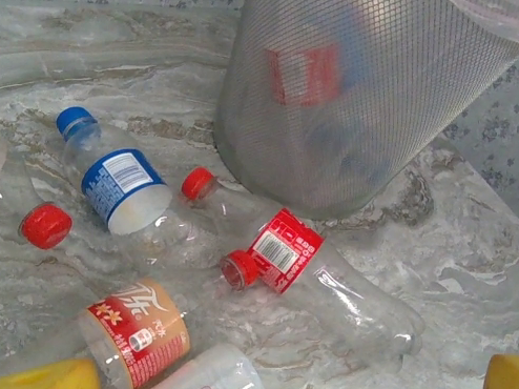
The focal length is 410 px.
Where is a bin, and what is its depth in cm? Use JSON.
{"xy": [415, 109], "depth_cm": 31.4}
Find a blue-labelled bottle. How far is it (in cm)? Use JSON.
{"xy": [122, 181], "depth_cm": 31.0}
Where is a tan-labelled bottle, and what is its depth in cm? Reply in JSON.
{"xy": [138, 330], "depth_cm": 24.8}
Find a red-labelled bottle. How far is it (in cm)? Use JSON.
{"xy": [281, 251], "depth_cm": 33.4}
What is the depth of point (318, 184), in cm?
39.3
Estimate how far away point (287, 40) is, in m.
0.30
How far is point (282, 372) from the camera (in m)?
0.34
